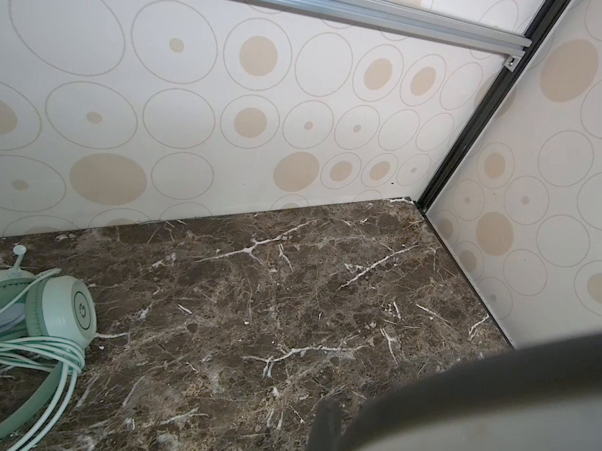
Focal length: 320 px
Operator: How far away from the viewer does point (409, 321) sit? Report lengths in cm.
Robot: I'd say 64.6 centimeters.
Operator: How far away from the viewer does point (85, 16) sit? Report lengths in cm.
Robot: I'd say 42.6 centimeters.
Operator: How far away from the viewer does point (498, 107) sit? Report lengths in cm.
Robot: I'd say 70.6 centimeters.
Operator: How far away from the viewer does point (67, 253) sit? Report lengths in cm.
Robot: I'd say 60.2 centimeters.
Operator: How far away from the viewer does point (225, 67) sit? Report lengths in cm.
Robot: I'd say 51.4 centimeters.
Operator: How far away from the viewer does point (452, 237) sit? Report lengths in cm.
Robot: I'd say 87.2 centimeters.
